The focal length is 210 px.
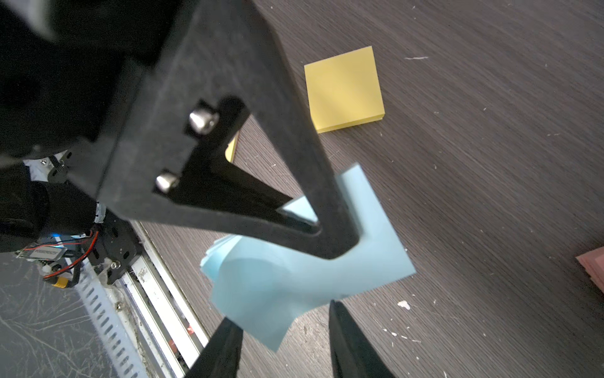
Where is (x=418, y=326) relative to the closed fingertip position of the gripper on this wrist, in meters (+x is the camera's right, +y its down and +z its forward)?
(0.121, 0.069, 0.106)

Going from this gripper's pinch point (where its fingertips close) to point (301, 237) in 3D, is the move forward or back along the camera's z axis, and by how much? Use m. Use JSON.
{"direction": "back", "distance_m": 0.020}

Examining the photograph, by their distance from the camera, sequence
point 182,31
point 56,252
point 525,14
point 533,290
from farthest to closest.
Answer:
point 56,252, point 525,14, point 533,290, point 182,31

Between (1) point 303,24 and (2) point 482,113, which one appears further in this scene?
(1) point 303,24

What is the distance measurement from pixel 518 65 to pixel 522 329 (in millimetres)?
227

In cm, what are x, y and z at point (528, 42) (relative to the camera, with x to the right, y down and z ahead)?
(23.0, -13.4, 20.4)

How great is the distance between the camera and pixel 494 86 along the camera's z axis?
0.207 meters

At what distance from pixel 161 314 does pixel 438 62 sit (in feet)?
1.373

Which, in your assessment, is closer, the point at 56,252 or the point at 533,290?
the point at 533,290

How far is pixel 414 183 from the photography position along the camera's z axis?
0.705ft

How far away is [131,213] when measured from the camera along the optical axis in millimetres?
64

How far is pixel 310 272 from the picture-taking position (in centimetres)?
8.8

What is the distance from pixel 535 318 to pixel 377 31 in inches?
11.80

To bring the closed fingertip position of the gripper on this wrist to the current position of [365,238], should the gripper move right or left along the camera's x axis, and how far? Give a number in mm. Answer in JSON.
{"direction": "right", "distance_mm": 28}

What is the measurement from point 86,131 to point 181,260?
0.251 meters

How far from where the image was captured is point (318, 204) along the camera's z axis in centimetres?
6.9

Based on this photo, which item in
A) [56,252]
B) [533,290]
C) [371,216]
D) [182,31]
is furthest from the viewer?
[56,252]

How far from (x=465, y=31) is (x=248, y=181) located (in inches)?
11.03

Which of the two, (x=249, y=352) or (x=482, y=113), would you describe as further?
(x=249, y=352)

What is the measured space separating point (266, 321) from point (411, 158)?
20.2 cm

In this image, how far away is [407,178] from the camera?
0.217 metres

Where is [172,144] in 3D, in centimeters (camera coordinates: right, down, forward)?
(-3.0, -1.1, 5.4)

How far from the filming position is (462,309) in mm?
195

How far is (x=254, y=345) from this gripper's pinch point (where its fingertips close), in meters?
0.184

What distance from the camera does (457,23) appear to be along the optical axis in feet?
0.726

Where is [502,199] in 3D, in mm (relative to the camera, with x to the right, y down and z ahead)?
(197, 7, 196)

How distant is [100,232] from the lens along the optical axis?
286 millimetres
